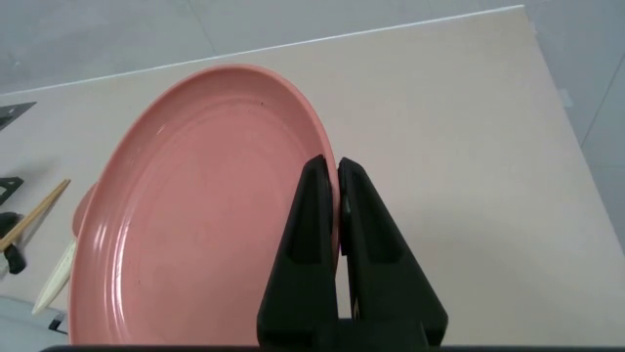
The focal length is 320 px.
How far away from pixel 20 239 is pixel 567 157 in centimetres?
73.1

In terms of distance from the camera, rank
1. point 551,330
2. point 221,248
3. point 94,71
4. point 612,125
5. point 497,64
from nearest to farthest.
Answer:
point 221,248 < point 551,330 < point 497,64 < point 612,125 < point 94,71

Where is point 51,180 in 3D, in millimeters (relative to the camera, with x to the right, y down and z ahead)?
(-479, 5, 589)

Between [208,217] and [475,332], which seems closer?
[208,217]

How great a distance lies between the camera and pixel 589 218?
0.266m

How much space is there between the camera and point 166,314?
0.156 metres

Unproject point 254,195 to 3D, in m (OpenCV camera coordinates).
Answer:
(-0.026, 0.008, 0.149)

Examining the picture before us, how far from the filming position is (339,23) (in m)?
0.629

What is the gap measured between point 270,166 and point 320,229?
2.59 inches

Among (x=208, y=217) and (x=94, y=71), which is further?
(x=94, y=71)

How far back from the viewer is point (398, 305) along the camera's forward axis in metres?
0.071

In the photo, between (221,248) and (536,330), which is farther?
(536,330)

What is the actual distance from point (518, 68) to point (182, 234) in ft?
1.501

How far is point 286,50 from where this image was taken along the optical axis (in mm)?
670

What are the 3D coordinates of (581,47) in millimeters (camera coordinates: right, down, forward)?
(472, -226, 546)

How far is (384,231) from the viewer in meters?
0.090

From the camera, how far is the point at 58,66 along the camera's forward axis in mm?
962

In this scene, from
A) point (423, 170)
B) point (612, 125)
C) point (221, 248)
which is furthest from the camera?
point (612, 125)

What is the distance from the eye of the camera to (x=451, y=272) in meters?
0.270

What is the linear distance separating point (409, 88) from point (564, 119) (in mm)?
188

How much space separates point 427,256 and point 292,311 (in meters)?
0.249

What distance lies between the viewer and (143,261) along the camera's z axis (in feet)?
0.563

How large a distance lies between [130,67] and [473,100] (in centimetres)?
88.3
